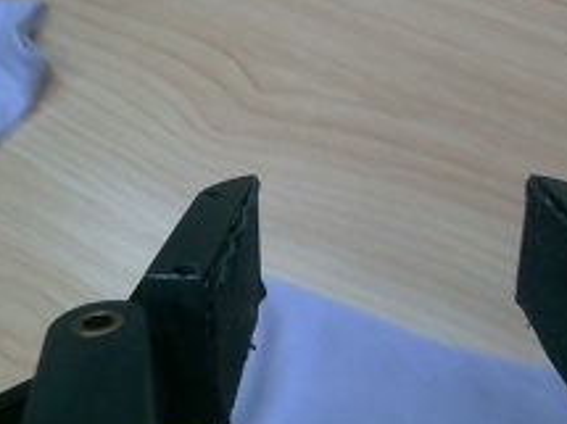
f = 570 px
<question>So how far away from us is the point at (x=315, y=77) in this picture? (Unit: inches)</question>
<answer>8.9 inches</answer>
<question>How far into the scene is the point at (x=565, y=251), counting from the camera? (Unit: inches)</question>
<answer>3.3 inches</answer>
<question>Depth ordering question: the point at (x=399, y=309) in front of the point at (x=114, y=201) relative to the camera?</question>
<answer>Yes</answer>
